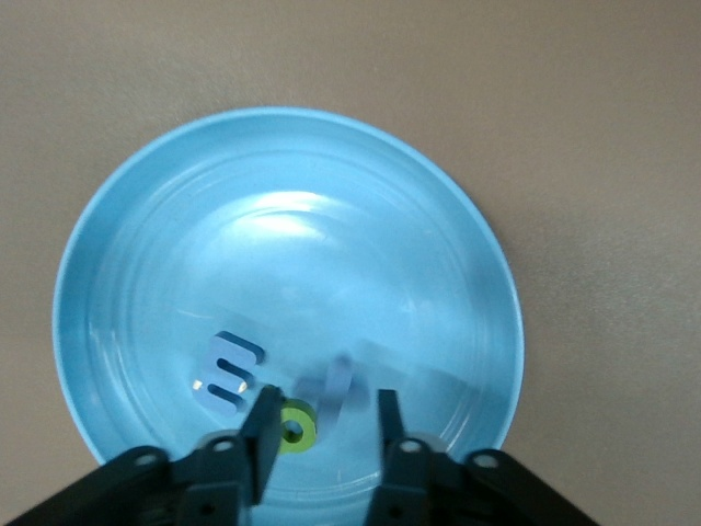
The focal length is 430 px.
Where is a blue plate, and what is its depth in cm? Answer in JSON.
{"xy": [285, 186], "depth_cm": 18.4}
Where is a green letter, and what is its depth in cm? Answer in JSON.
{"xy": [298, 425], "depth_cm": 19.8}
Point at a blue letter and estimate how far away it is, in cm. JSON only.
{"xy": [228, 352], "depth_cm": 19.6}
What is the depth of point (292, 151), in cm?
17.7
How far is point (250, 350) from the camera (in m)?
0.195
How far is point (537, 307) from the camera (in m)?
0.194
